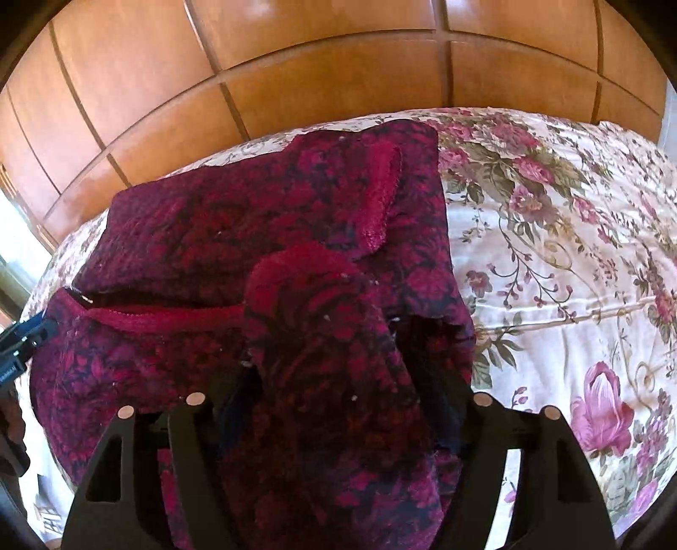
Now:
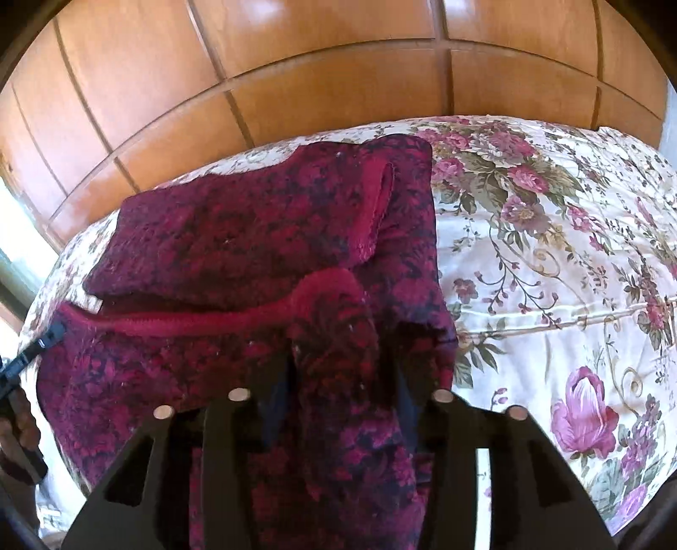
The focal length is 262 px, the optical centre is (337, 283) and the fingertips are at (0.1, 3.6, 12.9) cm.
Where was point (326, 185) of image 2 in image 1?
[328, 171]
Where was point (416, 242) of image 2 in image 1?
[428, 230]
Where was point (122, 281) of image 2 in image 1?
[110, 279]
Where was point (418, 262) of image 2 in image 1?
[431, 252]
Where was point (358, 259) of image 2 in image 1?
[367, 247]
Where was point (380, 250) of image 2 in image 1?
[390, 239]
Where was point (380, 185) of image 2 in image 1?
[388, 169]
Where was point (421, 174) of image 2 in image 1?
[429, 160]
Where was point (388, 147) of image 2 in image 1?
[394, 131]
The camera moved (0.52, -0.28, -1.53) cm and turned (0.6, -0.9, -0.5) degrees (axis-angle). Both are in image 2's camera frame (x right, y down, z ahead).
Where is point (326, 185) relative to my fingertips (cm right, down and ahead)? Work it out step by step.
In image 1: (328, 171)
Lens distortion: too large to triangulate
Depth ~ 16.9 cm
Right of the camera ~ -0.8 cm
Down from the camera ~ -6.7 cm
Offset = (right, down, depth) - fingertips = (-0.8, -6.7, 16.9) - (0.1, 3.6, 12.9) = (-0.9, -10.3, 4.0) cm
Is that point where the fingertips would close? no
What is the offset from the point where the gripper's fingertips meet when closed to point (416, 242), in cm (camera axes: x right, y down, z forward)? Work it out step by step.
In image 1: (428, 230)
Lens distortion: too large to triangulate
Depth ~ 14.5 cm
Right of the camera ~ 4.6 cm
Down from the camera ~ -2.4 cm
Offset = (right, down, depth) - fingertips = (4.6, -2.4, 14.5) - (0.1, 3.6, 12.9) = (4.5, -6.0, 1.6) cm
Is that point where the fingertips would close? no
